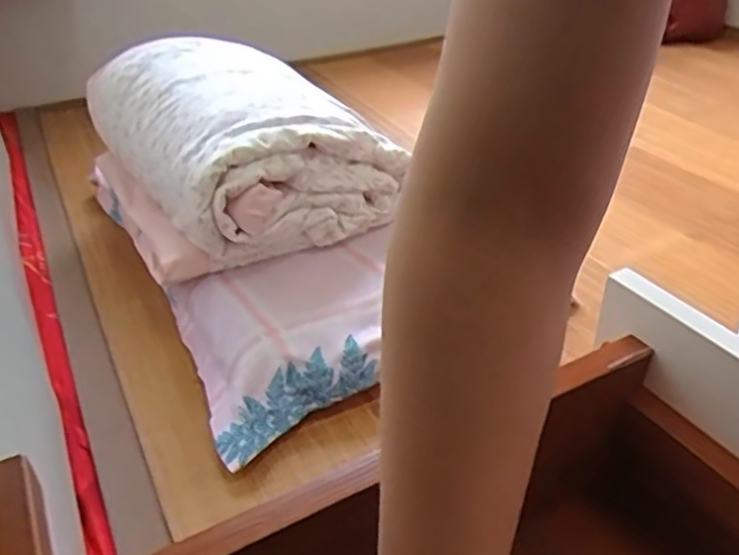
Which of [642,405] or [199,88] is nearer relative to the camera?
[642,405]

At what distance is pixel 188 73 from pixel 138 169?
0.495 feet

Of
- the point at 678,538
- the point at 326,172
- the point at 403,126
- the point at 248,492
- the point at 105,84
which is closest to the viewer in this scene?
the point at 678,538

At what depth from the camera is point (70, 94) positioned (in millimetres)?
1772

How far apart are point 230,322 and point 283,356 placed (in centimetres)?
7.5

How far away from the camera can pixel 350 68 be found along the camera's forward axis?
1.75 m

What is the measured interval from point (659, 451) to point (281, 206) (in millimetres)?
521

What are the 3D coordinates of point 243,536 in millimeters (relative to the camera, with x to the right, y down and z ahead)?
(-60, 122, 313)

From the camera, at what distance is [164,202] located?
85.8 cm

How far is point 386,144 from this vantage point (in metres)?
0.89

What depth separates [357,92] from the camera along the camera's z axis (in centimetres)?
168.6

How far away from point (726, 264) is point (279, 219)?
732 millimetres

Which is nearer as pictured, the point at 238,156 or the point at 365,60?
the point at 238,156

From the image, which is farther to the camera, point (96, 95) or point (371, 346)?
point (96, 95)

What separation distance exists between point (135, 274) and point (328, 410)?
530 millimetres

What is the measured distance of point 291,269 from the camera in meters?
0.84

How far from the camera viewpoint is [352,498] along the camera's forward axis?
0.33 metres

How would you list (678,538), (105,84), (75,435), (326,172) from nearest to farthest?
(678,538), (75,435), (326,172), (105,84)

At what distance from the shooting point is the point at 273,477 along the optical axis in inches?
26.48

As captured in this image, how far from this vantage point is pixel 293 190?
0.81m

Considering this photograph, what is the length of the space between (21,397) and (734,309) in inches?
65.59

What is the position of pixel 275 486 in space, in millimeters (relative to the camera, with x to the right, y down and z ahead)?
(-94, 210, 667)

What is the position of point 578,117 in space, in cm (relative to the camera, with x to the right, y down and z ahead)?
(7.3, -5.6, 23.1)
